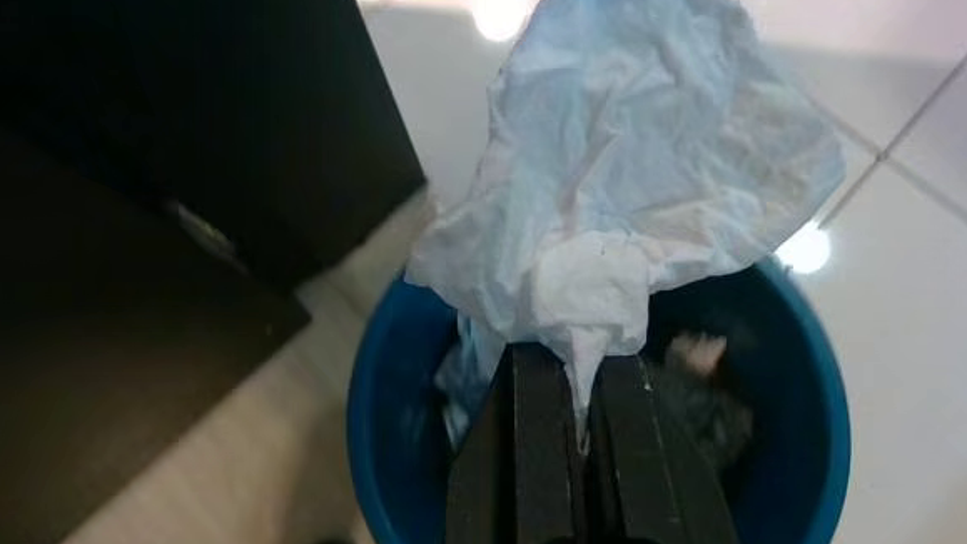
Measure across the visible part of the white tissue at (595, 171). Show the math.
Real size ≈ 7.1 cm
Endpoints: (448, 302), (754, 31)
Size in pixels = √((754 − 448)² + (302 − 31)²) = 409 px
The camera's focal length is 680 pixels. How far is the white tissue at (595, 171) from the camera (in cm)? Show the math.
Depth = focal length × real size ÷ size in pixels = 680 × 7.1 ÷ 409 = 11.8 cm
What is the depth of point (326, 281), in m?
0.695
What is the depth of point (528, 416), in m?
0.079
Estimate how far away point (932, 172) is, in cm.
70.5
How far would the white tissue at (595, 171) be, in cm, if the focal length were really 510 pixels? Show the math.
Depth = focal length × real size ÷ size in pixels = 510 × 7.1 ÷ 409 = 8.9 cm
